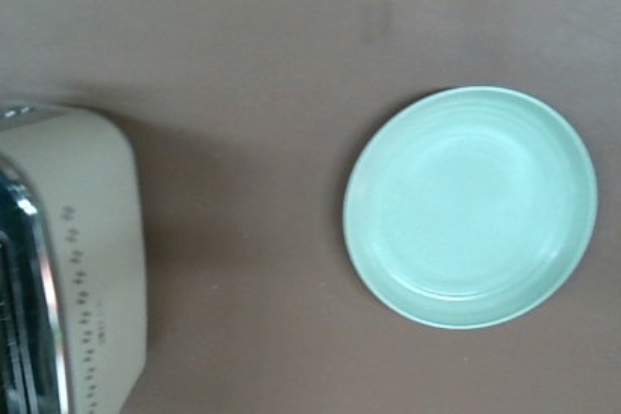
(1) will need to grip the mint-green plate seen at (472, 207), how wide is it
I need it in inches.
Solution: 7.9 inches
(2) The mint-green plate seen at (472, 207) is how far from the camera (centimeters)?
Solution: 47.9 centimeters
